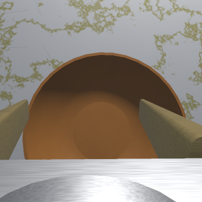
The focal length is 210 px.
- Which side would I find the bowl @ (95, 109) on relative to my fingers, left or right?
A: left B: right
- B
- Teleop check — nudging the hand 9 centimetres forward, would it still be short of the bowl?
A: No B: Yes
- A
